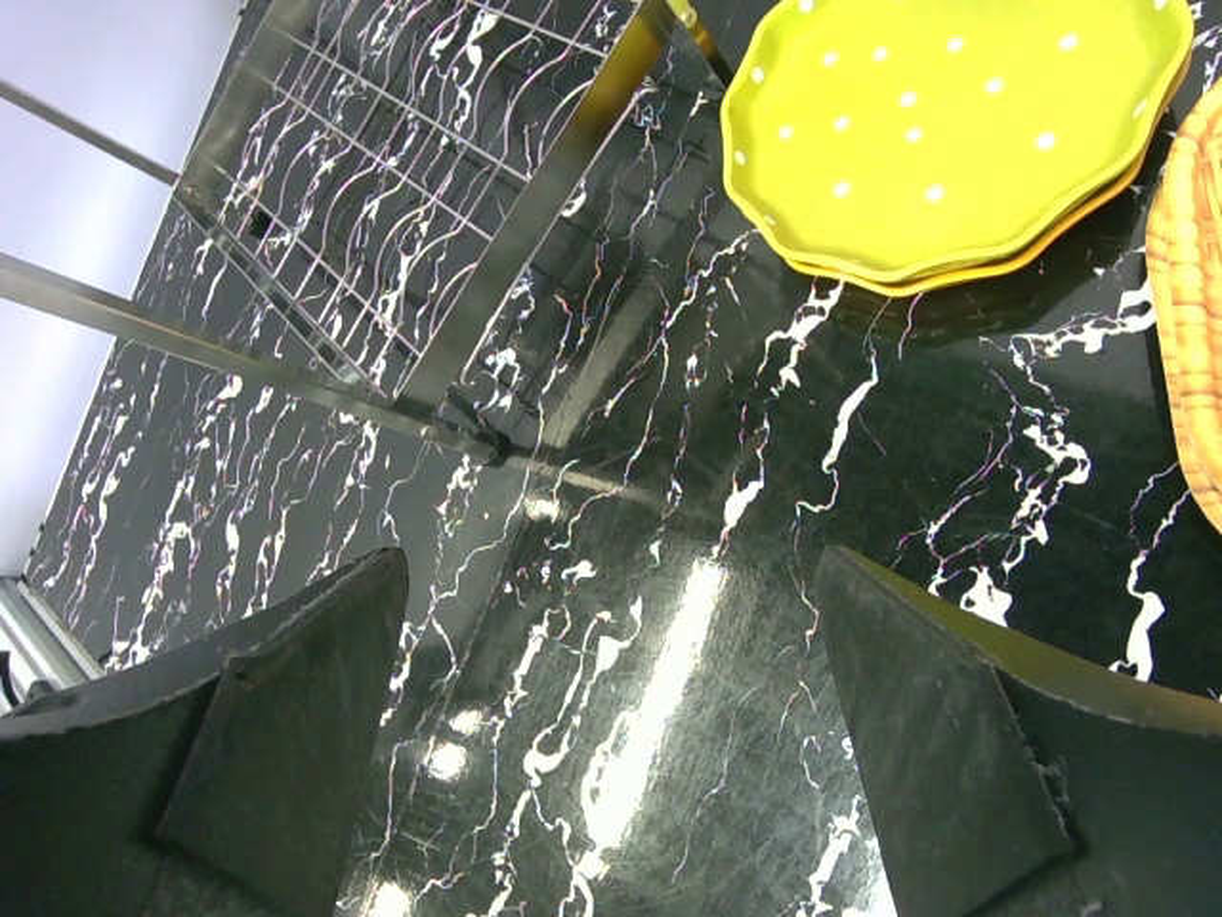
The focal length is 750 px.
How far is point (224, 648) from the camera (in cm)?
9.2
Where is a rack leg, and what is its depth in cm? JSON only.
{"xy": [516, 268], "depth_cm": 40.1}
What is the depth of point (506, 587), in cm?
45.1
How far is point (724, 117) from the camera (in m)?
0.384
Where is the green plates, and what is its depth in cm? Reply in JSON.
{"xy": [955, 125], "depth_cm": 33.6}
